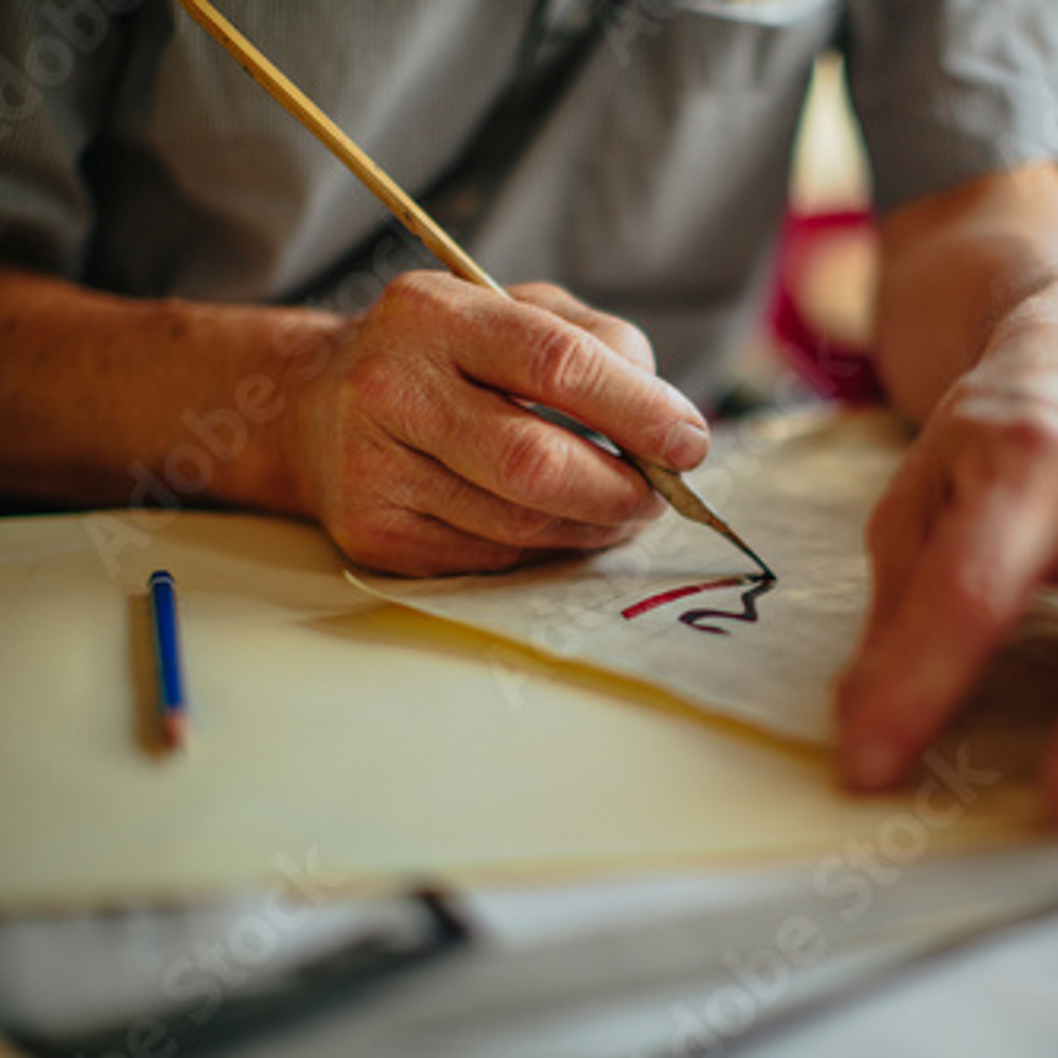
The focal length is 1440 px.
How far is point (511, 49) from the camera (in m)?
0.84
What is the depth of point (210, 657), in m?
0.57
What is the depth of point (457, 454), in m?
0.61
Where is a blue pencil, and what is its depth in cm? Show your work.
Pixel: (169, 660)
Edges: (159, 571), (175, 749)
Size in pixels = sqrt((175 - 159)^2 + (749 - 571)^2) = 179 px
Physical size ≈ 6.5 cm
Depth = focal length * physical size / size in pixels = 1440 * 6.5 / 179 = 52.3 cm
